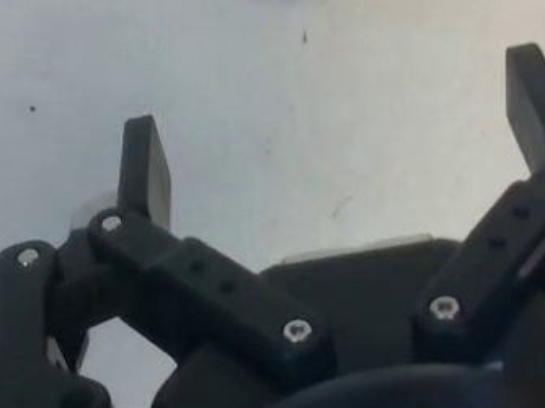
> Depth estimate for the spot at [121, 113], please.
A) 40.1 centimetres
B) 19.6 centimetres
A
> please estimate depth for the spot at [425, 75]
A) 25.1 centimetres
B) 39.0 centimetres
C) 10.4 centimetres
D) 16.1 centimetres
B
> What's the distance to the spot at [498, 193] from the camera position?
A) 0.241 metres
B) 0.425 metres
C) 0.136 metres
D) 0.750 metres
B
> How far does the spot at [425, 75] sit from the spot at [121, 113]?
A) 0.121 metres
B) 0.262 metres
A
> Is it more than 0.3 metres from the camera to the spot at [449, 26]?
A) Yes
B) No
A
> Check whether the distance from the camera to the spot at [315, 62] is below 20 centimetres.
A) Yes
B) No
B
